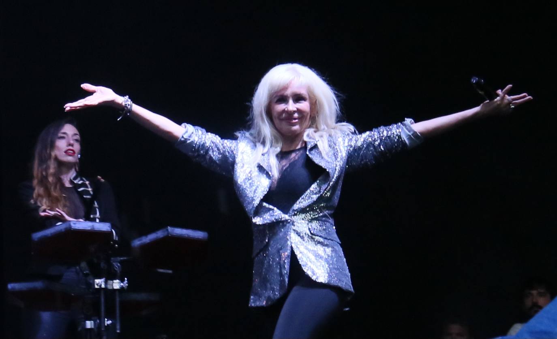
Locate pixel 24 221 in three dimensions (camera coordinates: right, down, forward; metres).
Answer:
(-1.24, 0.26, 7.62)

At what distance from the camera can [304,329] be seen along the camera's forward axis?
4.57 meters

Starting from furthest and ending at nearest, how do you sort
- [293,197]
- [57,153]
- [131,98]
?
[131,98]
[57,153]
[293,197]

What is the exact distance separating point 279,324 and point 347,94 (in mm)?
3611

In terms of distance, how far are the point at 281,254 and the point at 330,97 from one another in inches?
30.6

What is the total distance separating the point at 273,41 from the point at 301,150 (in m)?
2.99

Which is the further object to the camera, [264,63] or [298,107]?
[264,63]

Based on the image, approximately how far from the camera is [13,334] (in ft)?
24.3

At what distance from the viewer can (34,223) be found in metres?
6.73

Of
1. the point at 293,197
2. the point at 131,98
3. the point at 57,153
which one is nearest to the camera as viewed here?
the point at 293,197

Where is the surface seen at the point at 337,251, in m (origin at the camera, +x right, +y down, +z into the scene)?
(0.18, 0.26, 4.89)

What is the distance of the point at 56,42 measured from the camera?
7.67m

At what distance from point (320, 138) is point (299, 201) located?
343 millimetres

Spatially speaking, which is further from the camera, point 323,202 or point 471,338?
point 471,338

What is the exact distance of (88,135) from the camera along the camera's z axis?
792 centimetres

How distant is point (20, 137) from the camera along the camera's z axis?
7.64 m

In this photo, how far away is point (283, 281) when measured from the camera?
15.6 feet

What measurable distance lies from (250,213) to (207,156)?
37 centimetres

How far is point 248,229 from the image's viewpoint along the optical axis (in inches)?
321

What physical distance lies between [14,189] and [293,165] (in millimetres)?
2910

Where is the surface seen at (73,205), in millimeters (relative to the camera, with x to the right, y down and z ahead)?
(-846, 149, 6445)

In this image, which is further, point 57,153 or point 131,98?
point 131,98

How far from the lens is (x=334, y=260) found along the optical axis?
4809mm
